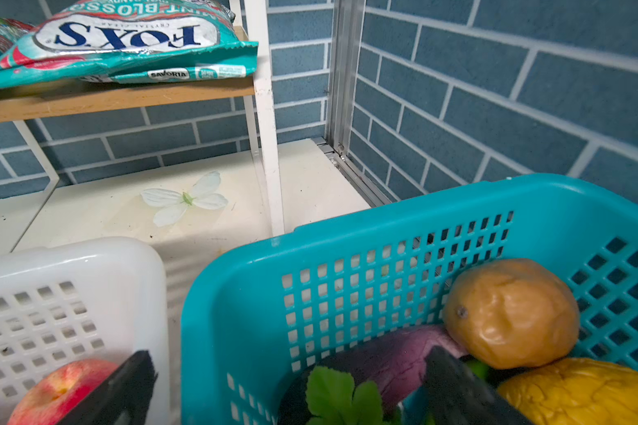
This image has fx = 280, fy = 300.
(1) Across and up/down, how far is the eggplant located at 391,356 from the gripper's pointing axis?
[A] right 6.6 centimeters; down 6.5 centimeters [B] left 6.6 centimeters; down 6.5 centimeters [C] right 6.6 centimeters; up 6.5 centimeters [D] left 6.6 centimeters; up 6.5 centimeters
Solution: [A]
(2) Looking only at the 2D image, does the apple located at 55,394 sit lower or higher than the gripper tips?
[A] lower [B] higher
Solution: [A]
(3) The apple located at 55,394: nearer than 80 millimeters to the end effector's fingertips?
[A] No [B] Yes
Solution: [A]
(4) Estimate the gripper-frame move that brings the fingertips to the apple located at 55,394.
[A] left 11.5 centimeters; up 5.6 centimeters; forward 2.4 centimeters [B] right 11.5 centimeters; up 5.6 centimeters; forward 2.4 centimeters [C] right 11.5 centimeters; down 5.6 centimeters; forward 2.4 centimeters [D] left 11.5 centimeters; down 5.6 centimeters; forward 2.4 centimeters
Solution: [D]
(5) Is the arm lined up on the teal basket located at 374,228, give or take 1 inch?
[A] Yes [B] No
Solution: [B]
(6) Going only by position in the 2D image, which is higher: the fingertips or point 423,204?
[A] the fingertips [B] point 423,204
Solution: [B]
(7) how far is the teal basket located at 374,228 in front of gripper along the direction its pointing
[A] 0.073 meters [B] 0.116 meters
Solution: [A]
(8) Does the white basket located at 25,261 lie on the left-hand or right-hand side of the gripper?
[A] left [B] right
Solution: [A]
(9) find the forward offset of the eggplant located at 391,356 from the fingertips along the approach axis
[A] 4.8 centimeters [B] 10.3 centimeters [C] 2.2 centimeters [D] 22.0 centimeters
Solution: [A]
